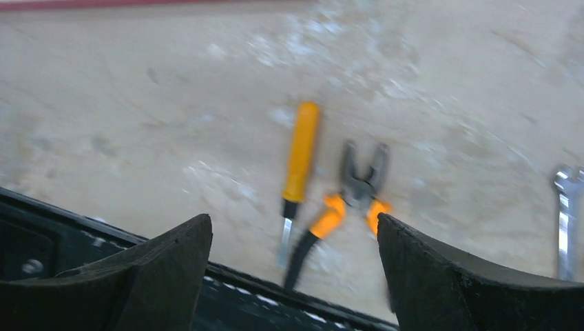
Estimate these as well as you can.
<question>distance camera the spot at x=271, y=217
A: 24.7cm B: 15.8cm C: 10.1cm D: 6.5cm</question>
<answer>A</answer>
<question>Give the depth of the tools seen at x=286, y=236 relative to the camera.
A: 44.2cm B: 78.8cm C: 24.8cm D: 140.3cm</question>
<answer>C</answer>
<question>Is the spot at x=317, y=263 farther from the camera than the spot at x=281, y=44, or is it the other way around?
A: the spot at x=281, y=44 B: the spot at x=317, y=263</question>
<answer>B</answer>
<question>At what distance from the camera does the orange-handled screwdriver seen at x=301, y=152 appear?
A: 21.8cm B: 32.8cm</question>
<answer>A</answer>
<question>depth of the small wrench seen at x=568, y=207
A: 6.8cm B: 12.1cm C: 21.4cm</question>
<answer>C</answer>
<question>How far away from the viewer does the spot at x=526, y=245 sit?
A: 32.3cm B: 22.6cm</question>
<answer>B</answer>
